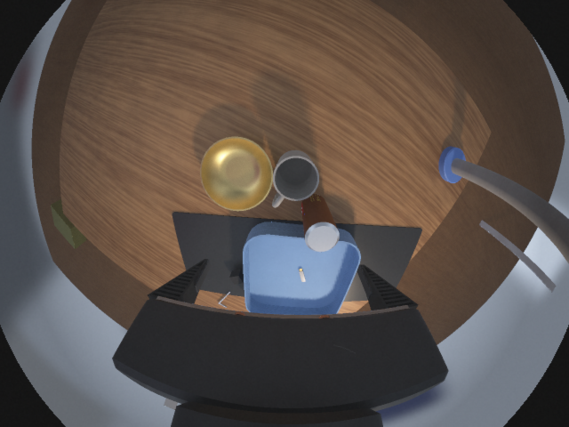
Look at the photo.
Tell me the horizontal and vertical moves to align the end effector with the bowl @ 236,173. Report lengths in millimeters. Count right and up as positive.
[-102, 1]

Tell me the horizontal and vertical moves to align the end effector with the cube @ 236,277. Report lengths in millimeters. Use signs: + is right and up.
[-126, -254]

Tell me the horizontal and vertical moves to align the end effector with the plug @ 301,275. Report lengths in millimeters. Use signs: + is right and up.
[39, -254]

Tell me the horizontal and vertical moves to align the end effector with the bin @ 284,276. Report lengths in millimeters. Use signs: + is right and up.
[-7, -265]

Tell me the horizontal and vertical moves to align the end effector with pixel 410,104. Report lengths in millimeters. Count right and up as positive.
[260, 170]

